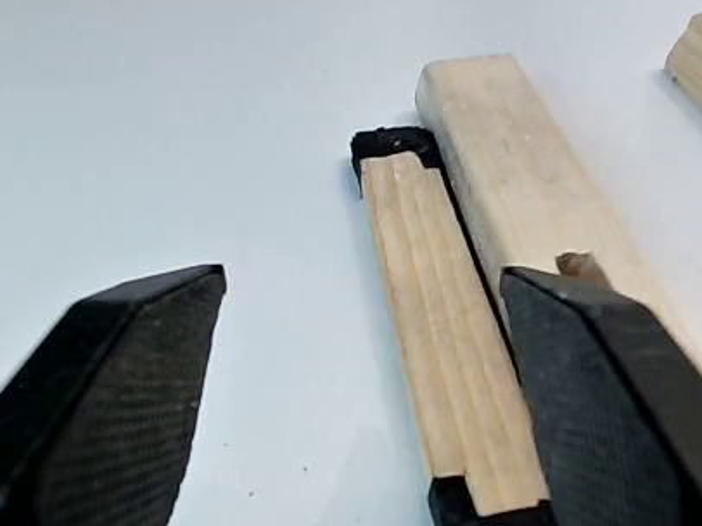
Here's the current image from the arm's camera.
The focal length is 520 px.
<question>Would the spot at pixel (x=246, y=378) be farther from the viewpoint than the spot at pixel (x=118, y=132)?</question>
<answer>no</answer>
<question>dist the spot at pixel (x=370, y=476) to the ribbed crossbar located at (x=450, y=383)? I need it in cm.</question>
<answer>roughly 2.6 centimetres</answer>
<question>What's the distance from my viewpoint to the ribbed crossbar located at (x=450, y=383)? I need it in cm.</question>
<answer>roughly 11.7 centimetres</answer>
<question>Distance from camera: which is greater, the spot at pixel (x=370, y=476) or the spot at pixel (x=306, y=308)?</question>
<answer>the spot at pixel (x=306, y=308)</answer>
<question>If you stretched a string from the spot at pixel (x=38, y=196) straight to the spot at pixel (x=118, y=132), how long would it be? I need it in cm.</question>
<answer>roughly 3.6 centimetres</answer>
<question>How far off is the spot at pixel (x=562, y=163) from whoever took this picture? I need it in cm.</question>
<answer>roughly 14.8 centimetres</answer>
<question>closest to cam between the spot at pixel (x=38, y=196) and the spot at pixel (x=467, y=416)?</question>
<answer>the spot at pixel (x=467, y=416)</answer>
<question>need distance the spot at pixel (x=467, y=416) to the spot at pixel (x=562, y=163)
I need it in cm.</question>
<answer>roughly 8.0 centimetres</answer>
